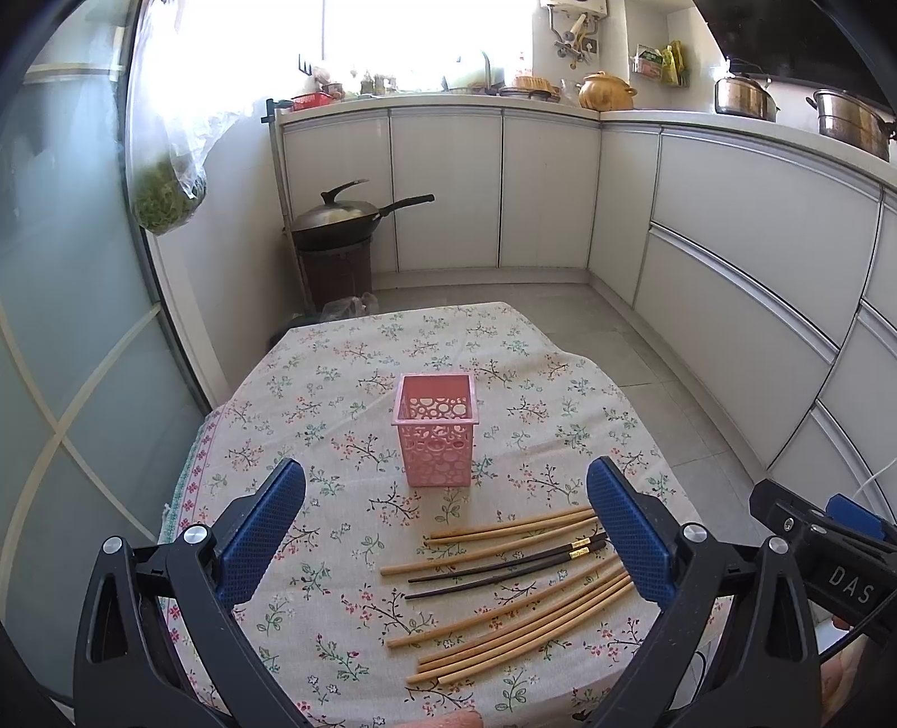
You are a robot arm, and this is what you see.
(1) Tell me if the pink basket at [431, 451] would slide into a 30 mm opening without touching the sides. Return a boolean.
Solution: False
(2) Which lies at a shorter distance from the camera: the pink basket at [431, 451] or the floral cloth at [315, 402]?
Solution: pink basket
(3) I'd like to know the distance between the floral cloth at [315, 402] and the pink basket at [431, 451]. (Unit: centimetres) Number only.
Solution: 22.6
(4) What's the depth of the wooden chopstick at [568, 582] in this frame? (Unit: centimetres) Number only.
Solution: 26.0
